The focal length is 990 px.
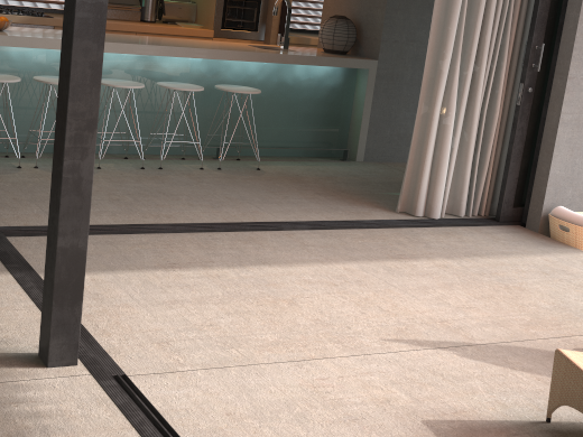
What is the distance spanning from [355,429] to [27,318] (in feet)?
4.91

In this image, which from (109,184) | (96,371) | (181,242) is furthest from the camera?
(109,184)

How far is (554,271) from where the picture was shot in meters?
6.15

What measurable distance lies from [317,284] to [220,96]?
3.27 m

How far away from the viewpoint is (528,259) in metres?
6.36

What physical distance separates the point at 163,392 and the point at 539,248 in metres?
3.67

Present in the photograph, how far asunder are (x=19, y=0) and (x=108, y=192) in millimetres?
4011

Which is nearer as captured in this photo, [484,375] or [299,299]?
[484,375]

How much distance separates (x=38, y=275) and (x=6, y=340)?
33.2 inches

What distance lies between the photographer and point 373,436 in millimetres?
3614

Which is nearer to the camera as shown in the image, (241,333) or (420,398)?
(420,398)

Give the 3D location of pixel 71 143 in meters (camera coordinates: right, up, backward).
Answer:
(-0.80, 0.27, -3.53)

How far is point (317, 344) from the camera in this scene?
14.5 ft

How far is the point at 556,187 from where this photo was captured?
23.2 ft

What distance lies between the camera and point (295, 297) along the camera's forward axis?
501cm

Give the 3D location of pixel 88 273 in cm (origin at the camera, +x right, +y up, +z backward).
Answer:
(-102, -28, -493)

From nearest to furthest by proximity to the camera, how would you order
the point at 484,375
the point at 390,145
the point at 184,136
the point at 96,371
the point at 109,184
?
the point at 96,371 < the point at 484,375 < the point at 109,184 < the point at 184,136 < the point at 390,145

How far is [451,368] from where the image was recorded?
4.37 meters

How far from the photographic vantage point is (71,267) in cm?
366

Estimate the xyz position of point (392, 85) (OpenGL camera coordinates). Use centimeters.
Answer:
(89, 117, -881)

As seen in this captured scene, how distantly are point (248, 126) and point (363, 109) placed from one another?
1065 mm

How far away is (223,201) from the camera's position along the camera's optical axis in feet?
22.1

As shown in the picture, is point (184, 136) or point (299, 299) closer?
point (299, 299)
